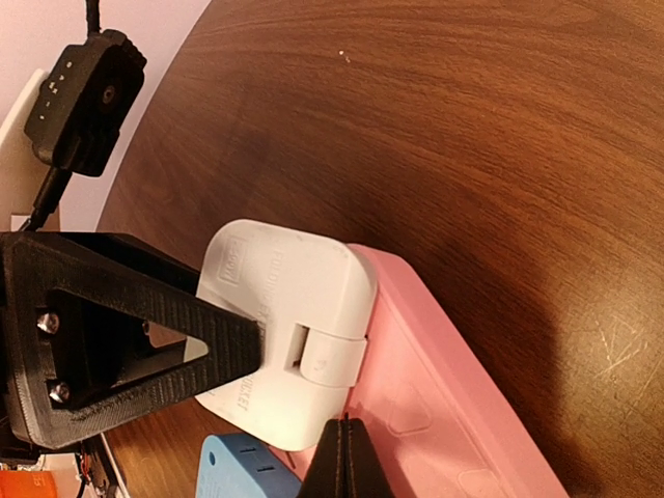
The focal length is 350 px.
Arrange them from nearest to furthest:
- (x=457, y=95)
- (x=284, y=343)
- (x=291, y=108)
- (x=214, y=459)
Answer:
(x=284, y=343)
(x=214, y=459)
(x=457, y=95)
(x=291, y=108)

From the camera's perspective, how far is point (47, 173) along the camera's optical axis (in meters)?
0.089

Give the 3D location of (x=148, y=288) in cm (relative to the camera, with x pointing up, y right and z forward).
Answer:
(-1.1, -5.0, 8.5)

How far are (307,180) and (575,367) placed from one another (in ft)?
0.479

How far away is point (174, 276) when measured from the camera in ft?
0.414

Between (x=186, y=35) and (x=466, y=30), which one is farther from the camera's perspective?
(x=186, y=35)

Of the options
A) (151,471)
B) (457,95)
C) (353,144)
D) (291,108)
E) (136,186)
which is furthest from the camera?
(136,186)

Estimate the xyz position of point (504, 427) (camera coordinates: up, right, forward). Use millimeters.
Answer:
(-47, 44, 76)

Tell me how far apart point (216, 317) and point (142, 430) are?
0.761 ft

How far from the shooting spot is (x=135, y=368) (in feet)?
0.381

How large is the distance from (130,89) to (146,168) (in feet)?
0.716

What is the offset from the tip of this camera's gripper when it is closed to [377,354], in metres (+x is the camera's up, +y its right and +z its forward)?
(0.025, 0.009, 0.002)

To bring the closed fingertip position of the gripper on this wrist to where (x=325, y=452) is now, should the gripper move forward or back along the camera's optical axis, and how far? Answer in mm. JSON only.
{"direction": "back", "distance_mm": 20}

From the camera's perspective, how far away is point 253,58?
23.6 centimetres

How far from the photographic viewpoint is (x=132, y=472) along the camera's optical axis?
0.783ft

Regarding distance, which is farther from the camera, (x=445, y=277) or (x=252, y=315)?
(x=445, y=277)

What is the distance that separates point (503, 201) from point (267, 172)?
0.130m

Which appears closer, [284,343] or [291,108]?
[284,343]

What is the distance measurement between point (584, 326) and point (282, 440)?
0.103 m

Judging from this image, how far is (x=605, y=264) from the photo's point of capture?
0.311 ft

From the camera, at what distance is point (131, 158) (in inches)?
13.64

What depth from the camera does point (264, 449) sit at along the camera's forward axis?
112 mm

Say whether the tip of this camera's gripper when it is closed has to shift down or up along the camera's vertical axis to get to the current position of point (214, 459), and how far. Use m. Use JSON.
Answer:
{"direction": "down", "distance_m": 0.029}

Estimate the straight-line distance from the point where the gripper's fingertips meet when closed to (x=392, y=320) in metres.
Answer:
0.037

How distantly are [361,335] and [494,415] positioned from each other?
4.3 cm

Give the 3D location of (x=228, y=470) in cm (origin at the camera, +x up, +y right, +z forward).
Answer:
(-8.2, -4.0, 10.7)

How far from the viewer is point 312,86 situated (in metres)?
0.191
